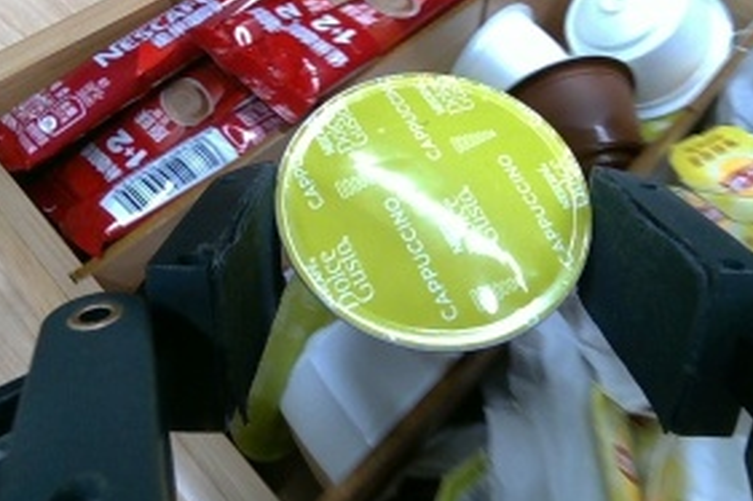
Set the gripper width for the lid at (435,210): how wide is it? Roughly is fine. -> 5 cm
